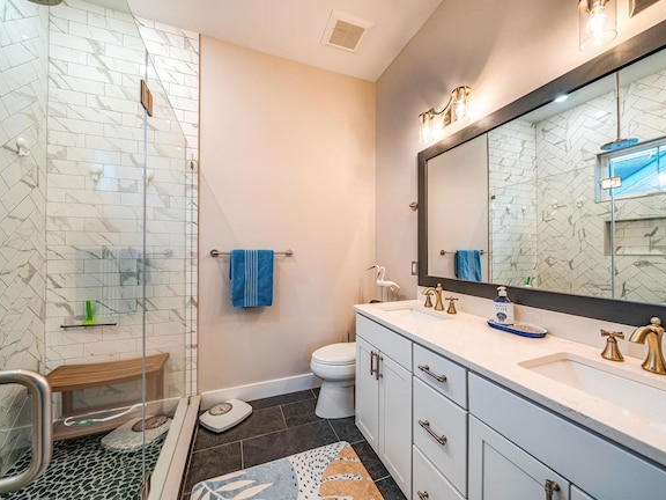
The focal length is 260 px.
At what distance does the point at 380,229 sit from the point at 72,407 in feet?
7.43

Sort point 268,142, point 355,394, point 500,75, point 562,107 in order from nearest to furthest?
point 562,107, point 500,75, point 355,394, point 268,142

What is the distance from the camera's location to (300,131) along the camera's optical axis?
2.28 m

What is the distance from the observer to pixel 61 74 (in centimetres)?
151

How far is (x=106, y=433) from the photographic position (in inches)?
54.7

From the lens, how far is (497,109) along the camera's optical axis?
4.40 feet

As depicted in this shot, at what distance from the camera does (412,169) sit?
200 centimetres

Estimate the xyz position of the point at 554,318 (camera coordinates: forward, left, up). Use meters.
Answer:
(1.06, -0.94, -0.29)

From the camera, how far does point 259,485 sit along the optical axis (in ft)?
4.38

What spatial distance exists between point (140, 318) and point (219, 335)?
0.60 meters

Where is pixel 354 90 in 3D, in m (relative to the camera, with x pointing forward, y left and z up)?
(2.45, -0.21, 1.49)

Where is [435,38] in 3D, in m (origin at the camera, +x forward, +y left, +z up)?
(1.75, -0.70, 1.43)

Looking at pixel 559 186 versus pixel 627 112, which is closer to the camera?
pixel 627 112

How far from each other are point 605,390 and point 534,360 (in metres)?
0.21

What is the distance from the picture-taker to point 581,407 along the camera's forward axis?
1.86 ft

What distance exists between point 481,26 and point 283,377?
2.75 meters

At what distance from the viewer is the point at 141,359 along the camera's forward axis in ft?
4.99

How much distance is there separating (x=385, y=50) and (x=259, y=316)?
7.87 ft

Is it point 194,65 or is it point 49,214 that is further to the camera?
point 194,65

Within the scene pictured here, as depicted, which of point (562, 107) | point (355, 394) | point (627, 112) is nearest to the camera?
point (627, 112)

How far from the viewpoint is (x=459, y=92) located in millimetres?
1504

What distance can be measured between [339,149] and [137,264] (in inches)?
69.4
